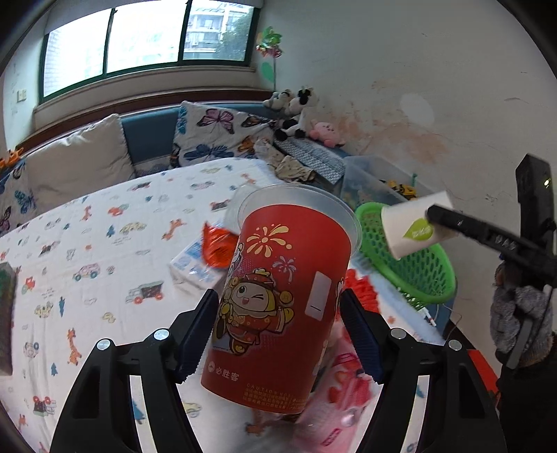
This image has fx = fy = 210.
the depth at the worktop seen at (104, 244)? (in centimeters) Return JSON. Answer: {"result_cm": 26.9}
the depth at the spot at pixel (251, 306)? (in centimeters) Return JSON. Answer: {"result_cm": 9.3}
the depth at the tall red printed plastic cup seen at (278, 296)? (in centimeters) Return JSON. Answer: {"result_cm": 9.3}
